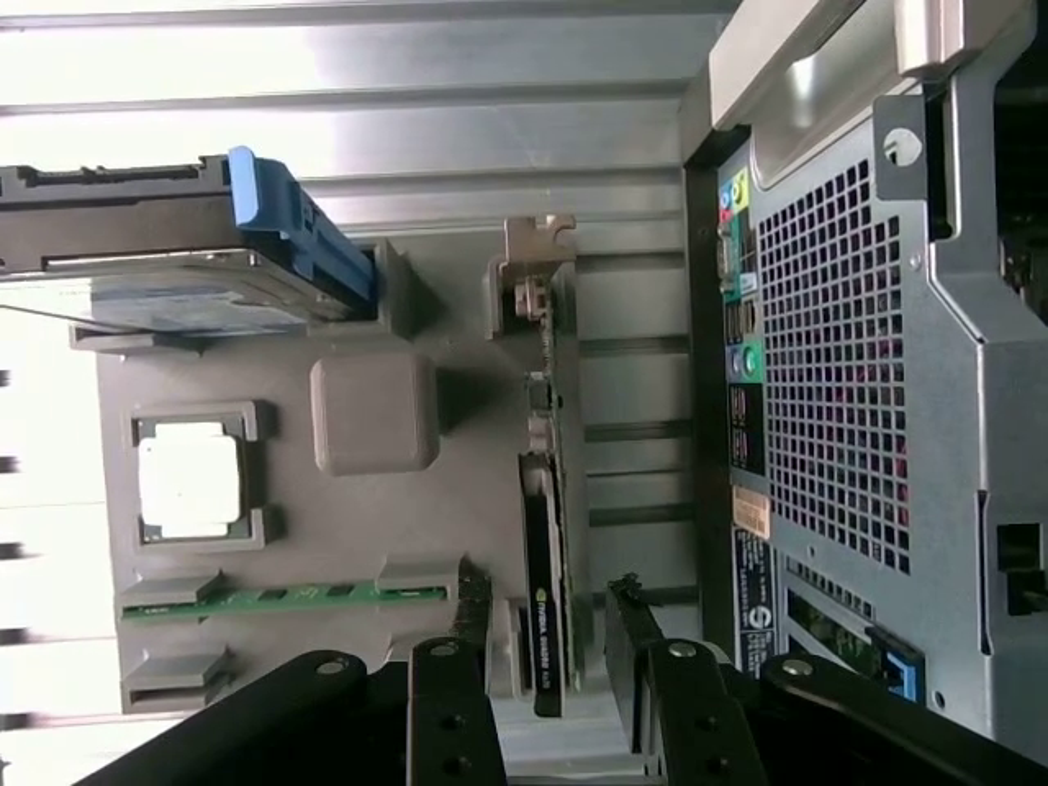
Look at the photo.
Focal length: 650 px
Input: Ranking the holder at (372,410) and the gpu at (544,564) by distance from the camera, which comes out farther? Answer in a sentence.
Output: Out of the holder at (372,410) and the gpu at (544,564), the one further from the camera is the gpu.
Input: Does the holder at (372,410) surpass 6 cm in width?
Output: no
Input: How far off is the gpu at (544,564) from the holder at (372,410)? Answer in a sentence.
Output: The straight-line distance between the holder at (372,410) and the gpu at (544,564) is 3.8 in.
